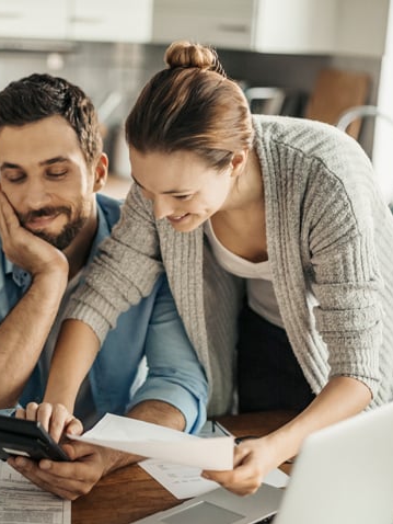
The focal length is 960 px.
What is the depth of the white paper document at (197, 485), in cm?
152.1
